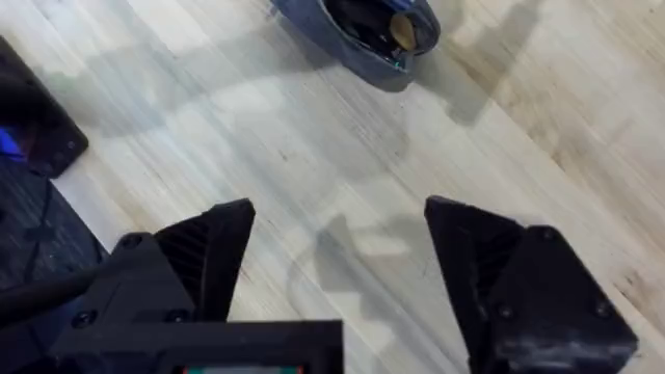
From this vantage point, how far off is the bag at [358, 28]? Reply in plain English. It's about 15.7 in away.
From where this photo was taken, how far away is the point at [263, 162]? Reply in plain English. Around 17.3 in.
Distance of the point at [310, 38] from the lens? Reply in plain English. Around 17.2 in.
